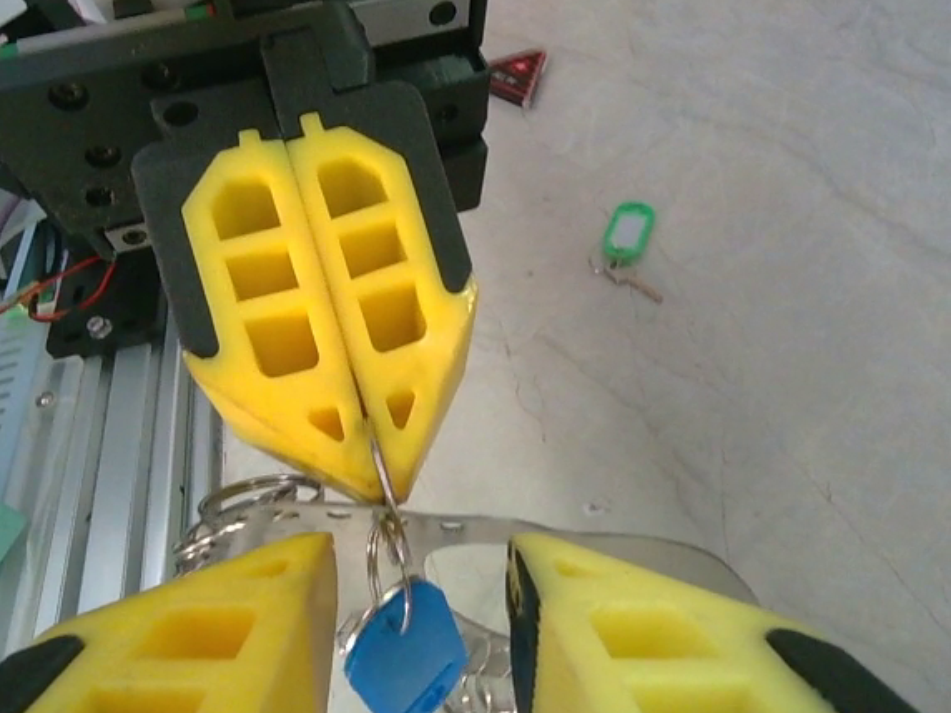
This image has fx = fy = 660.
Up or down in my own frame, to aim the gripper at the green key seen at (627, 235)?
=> Down.
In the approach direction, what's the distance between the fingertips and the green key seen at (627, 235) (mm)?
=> Approx. 277 millimetres.
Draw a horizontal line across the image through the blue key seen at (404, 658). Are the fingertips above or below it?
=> Above.
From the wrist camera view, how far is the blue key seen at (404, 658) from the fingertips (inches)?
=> 0.8 inches.
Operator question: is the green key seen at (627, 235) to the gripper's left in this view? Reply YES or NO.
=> NO
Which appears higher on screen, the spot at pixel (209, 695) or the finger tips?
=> The finger tips.
